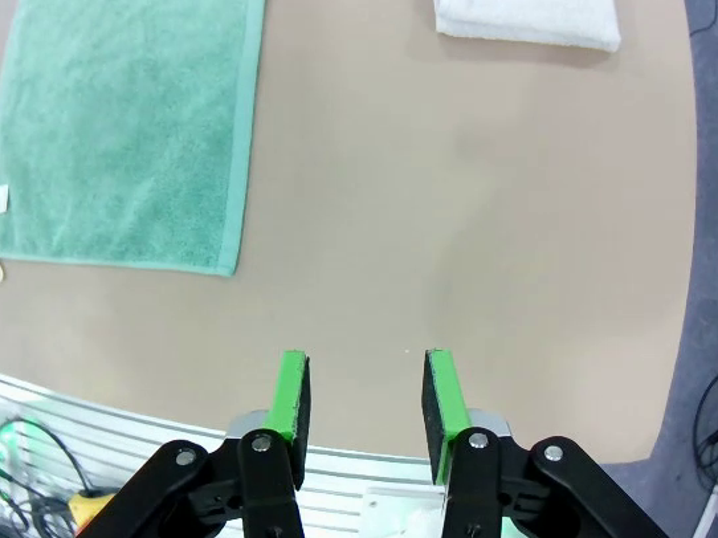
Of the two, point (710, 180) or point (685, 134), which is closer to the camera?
point (685, 134)

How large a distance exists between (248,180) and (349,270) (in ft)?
0.401

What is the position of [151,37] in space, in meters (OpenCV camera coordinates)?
(-0.210, -0.234, 0.416)

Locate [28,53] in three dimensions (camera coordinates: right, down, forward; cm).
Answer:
(-39.3, -25.5, 43.3)

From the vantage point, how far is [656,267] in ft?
1.284

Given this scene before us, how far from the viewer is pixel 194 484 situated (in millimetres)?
96

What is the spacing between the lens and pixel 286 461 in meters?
0.101

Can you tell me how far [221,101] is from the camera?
1.363 ft

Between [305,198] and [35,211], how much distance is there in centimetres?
31.4

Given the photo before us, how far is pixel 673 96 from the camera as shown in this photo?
375 millimetres

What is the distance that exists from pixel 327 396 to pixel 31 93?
0.473m

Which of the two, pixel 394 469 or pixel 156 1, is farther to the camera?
pixel 394 469

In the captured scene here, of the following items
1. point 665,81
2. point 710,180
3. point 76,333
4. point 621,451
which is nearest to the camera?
point 665,81

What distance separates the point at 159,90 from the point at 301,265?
224 millimetres

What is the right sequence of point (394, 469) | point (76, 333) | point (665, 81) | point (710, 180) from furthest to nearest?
1. point (710, 180)
2. point (394, 469)
3. point (76, 333)
4. point (665, 81)

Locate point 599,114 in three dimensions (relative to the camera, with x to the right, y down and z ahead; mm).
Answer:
(220, -140, 385)

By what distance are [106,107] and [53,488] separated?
642mm

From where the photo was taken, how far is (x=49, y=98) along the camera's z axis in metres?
0.433

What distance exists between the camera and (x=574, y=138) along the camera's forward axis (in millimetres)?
390

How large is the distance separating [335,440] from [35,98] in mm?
497

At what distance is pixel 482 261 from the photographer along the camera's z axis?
408 millimetres

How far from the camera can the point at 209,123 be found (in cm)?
41.8

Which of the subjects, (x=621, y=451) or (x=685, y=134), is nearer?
(x=685, y=134)
